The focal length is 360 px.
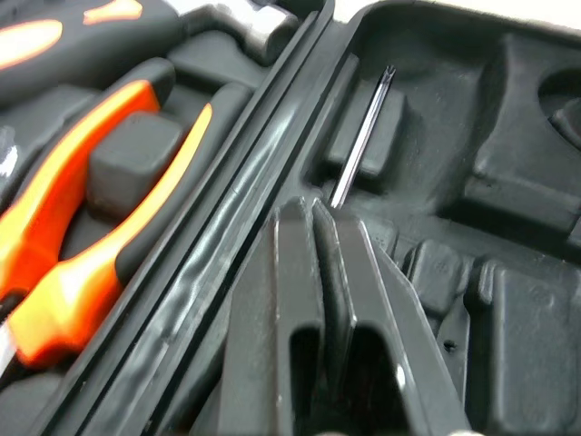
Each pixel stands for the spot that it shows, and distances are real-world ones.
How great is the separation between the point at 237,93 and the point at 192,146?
1.10 inches

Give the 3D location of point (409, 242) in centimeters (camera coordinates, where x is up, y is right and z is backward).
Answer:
(-0.9, 3.8, -11.7)

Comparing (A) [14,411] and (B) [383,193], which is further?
(B) [383,193]

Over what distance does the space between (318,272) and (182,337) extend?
3.9cm

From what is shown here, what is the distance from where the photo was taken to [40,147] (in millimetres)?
112

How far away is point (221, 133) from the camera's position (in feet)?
0.382

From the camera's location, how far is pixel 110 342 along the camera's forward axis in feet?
0.271

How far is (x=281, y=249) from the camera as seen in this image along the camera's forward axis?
0.071 m

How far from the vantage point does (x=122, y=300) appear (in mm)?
85

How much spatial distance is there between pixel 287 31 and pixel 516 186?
0.346 feet

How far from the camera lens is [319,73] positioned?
127 millimetres

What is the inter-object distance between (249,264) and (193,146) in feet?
0.186

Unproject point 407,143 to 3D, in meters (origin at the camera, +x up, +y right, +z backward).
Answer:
(0.028, 0.044, -0.137)

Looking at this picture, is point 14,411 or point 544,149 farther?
point 544,149

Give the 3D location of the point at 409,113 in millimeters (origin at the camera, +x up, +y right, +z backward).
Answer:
(41, 47, -143)

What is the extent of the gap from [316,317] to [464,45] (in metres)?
0.143

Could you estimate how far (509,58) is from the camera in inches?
5.44

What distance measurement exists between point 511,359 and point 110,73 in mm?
160

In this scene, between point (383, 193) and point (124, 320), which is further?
point (383, 193)

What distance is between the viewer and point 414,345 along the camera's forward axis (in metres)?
0.055

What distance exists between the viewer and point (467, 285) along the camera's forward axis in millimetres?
99
